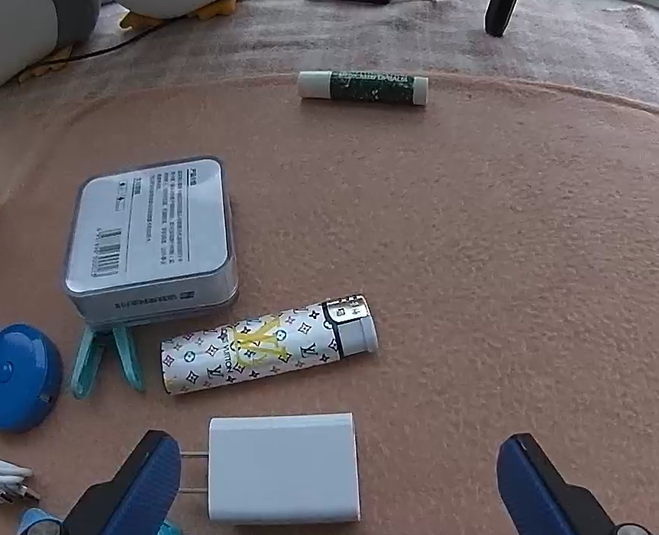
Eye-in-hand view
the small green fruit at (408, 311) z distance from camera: Not visible
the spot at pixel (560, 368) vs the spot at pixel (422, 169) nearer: The spot at pixel (560, 368)
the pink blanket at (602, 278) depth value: 181 millimetres
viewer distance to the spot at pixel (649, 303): 173 millimetres
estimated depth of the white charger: 134 millimetres
